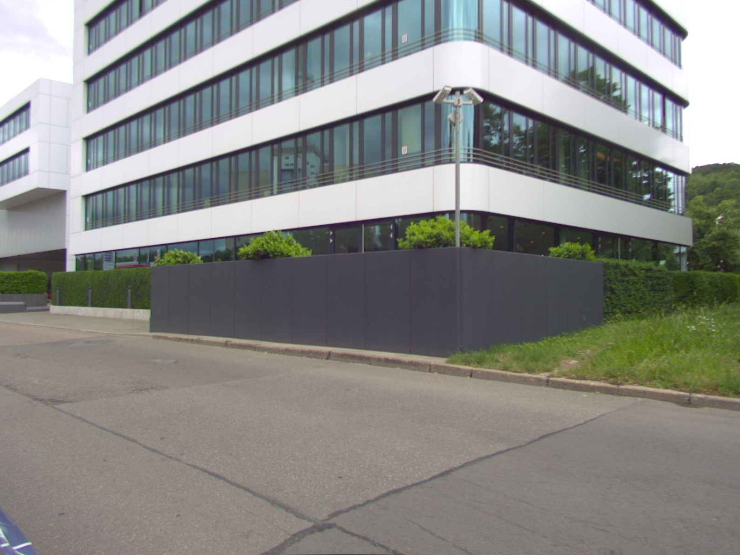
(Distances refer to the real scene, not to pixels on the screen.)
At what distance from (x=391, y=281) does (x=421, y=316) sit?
0.86m

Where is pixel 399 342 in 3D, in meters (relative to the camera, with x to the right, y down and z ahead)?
(0.52, 1.14, 8.43)

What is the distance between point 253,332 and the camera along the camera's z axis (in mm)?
10683

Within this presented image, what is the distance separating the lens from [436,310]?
7951 millimetres

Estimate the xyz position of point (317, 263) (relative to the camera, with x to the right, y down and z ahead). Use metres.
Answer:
(-1.09, -0.28, 9.64)

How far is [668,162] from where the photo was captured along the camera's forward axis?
2198cm

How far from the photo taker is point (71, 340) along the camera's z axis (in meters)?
12.5

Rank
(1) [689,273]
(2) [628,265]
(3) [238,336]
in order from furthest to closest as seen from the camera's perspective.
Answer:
(1) [689,273], (2) [628,265], (3) [238,336]

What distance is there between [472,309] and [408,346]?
1.30 metres

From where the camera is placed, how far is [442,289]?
799 centimetres

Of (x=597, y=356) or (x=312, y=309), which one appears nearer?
(x=597, y=356)

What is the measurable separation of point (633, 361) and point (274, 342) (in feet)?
22.4

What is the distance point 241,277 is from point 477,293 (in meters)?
5.81

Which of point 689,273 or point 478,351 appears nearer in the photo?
point 478,351

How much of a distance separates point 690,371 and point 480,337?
292 centimetres

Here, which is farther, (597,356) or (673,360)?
(597,356)

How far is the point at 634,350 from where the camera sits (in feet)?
23.8

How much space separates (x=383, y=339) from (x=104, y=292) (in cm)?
1816

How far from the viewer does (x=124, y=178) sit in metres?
25.0

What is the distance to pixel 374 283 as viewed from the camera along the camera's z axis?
28.7ft

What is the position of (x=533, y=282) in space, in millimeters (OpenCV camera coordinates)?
(3235, 92, 9308)

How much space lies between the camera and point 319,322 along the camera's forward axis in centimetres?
953

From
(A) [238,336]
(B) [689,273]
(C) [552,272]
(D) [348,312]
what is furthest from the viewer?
(B) [689,273]
